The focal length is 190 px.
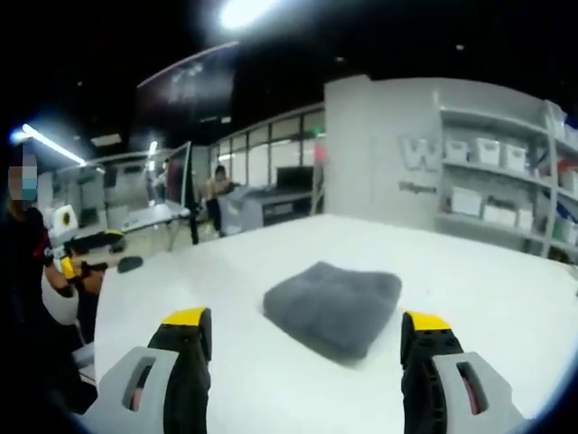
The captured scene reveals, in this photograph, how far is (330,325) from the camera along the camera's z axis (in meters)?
0.231

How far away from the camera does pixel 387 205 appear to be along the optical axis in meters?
2.496

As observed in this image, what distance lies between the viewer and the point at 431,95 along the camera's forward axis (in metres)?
1.697

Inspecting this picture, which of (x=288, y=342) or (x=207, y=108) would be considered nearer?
(x=288, y=342)

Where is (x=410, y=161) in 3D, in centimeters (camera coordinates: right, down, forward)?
(145.8, -84.9, 216.0)

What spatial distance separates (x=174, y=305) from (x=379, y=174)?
271.3cm

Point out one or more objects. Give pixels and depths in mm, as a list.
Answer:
- towel (334,307): 260 mm
- person (217,190): 2856 mm

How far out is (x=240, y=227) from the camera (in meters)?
2.472

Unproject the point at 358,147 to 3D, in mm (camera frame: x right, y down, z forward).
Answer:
(827, -1101, 2493)

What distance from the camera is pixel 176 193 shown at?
597 mm

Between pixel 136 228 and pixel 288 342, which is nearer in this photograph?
pixel 288 342

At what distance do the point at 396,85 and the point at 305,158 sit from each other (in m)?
2.363

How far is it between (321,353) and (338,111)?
3016mm

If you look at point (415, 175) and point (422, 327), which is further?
point (415, 175)

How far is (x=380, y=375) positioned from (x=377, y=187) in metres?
2.666

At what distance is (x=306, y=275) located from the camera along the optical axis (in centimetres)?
36.7

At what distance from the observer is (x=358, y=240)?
708 millimetres

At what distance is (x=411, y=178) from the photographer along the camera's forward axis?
7.225 ft
